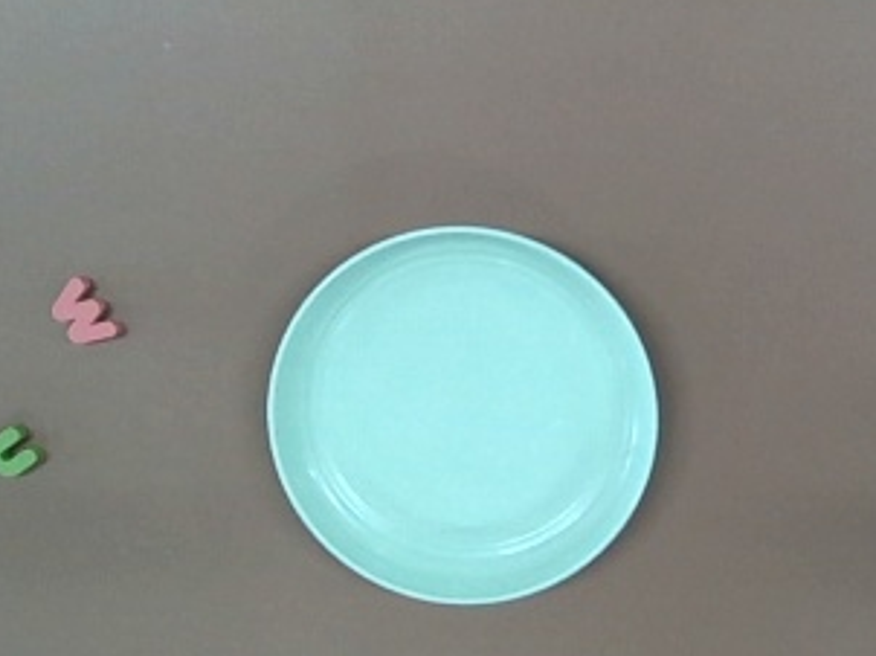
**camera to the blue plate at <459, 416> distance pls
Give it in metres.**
approx. 0.59m

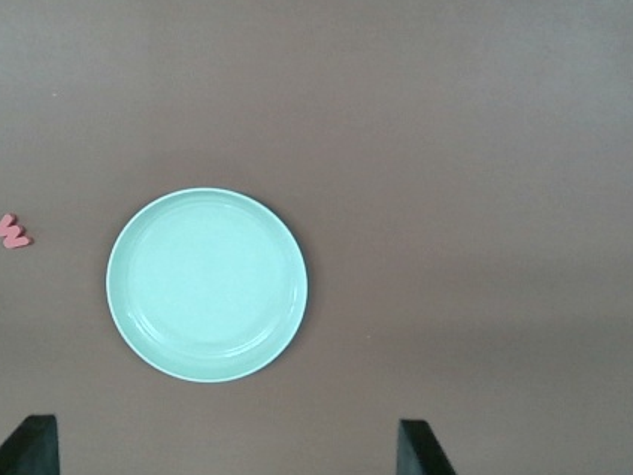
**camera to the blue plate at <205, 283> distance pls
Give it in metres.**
approx. 0.59m

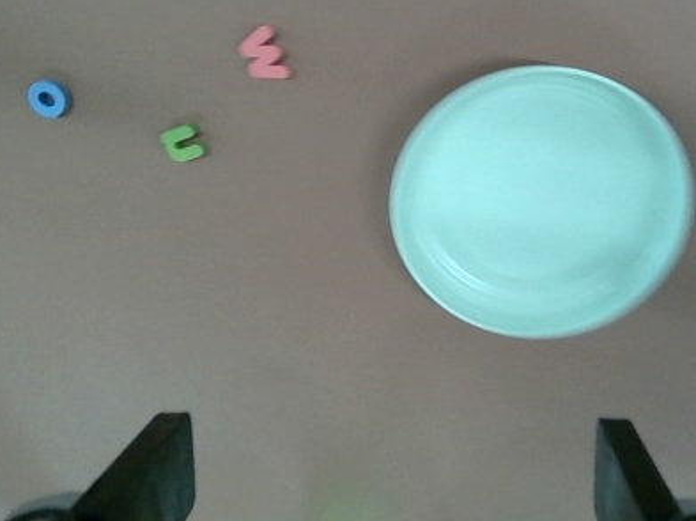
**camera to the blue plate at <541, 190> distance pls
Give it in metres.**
approx. 0.47m

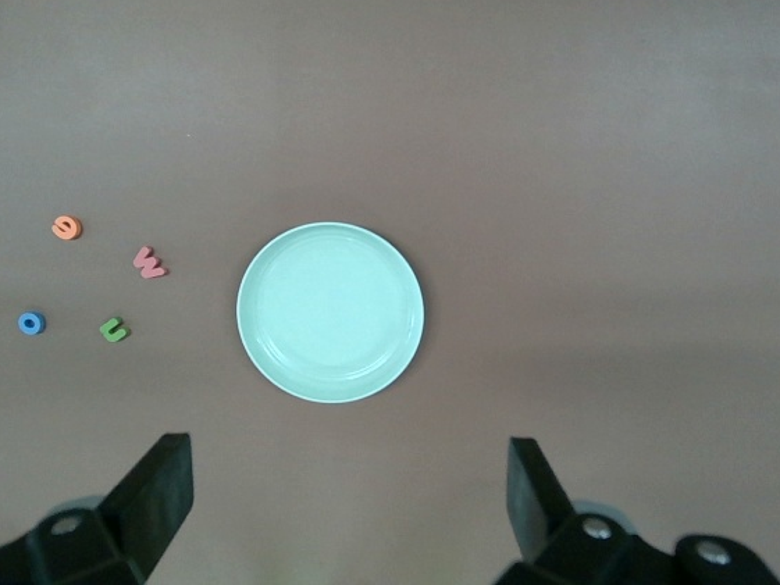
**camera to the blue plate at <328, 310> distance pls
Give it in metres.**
approx. 0.59m

